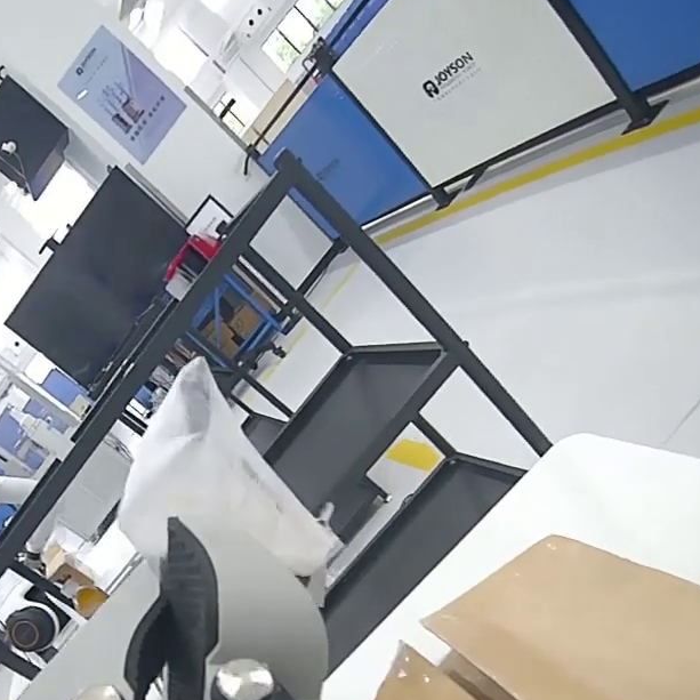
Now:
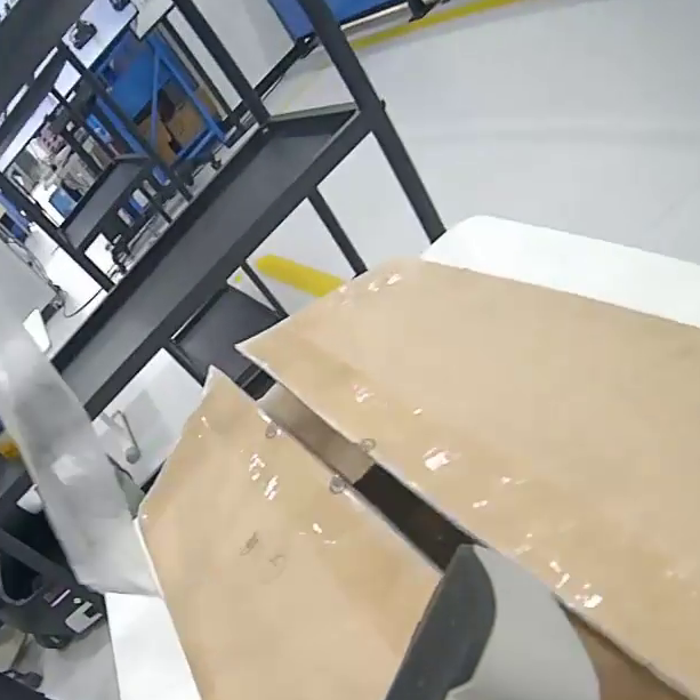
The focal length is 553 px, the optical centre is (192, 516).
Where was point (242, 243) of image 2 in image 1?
[358, 470]
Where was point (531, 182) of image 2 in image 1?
[588, 341]
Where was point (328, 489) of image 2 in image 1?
out of view
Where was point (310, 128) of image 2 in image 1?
[393, 358]
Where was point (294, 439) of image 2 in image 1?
out of view
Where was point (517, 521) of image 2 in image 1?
out of view
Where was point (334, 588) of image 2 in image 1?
out of view
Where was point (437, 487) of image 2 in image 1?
out of view
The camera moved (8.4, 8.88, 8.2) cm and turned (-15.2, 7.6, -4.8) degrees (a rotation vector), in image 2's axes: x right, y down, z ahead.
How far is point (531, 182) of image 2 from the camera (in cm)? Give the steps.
In image 1: (588, 341)
Lens distortion: too large to triangulate
Depth ≈ 147.6 cm
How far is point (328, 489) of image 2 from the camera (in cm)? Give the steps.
In image 1: out of view, so can't triangulate
Depth ≈ 24.5 cm
